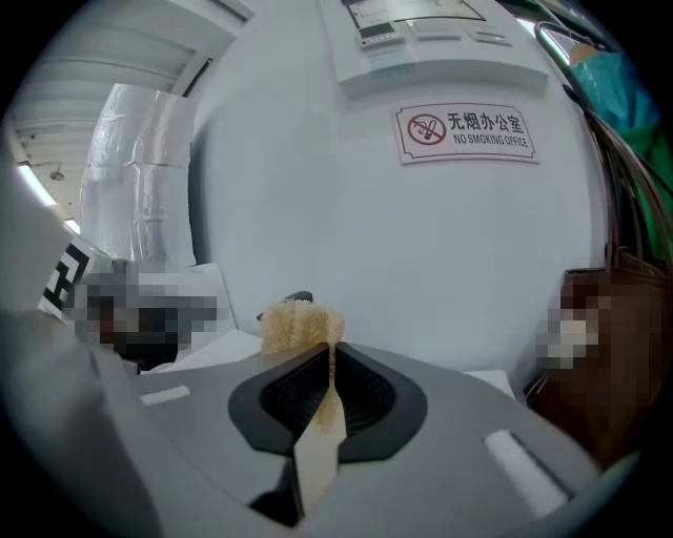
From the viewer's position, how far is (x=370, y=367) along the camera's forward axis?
0.070 meters

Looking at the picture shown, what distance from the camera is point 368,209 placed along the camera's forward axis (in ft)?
0.860

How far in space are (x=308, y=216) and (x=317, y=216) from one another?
20 mm

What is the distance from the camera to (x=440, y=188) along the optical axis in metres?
0.207

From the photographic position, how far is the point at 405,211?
9.34 inches

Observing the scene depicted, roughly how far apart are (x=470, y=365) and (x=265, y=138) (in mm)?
685

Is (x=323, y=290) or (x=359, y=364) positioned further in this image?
(x=323, y=290)

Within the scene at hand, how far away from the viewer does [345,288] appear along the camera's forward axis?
306 mm

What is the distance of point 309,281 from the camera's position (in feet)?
1.108

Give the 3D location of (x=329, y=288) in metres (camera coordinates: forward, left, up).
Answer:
(0.321, 0.010, -0.042)

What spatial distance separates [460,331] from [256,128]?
666 millimetres

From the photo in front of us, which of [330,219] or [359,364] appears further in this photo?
[330,219]

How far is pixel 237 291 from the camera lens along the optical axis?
0.456 m

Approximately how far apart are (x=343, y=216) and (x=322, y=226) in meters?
0.047

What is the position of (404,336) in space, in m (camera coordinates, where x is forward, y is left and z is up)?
(0.272, -0.132, -0.130)

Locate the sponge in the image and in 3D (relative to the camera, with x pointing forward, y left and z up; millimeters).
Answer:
(302,328), at (113, 24, -45)

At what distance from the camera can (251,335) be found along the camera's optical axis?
1.420 feet

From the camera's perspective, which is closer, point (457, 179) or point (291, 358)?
point (291, 358)
